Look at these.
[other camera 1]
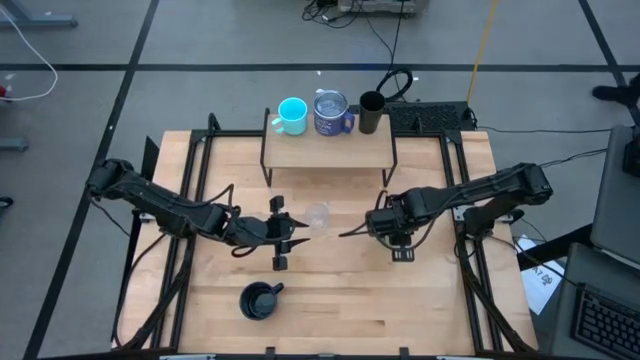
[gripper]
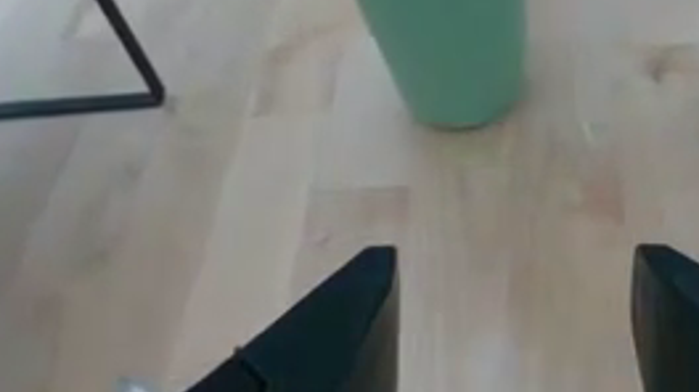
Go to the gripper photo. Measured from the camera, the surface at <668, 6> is 41.9 cm away.
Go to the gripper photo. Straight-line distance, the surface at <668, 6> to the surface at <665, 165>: 10.5 cm.
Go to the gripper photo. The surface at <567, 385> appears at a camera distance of 31.2 cm.
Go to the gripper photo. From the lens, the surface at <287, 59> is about 47.0 cm away.
